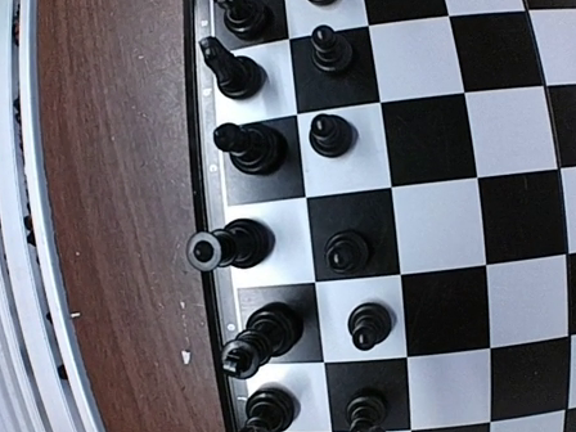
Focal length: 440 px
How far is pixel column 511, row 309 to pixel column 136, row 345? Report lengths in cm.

About 16.9 centimetres.

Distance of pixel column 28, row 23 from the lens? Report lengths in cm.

About 22.0 centimetres.

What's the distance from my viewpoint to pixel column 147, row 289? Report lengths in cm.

About 19.8 centimetres.

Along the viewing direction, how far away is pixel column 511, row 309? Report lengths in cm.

About 14.2 centimetres.

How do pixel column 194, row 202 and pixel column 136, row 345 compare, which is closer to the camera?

Pixel column 194, row 202.

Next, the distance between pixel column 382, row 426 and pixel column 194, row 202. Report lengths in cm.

About 11.6 centimetres.

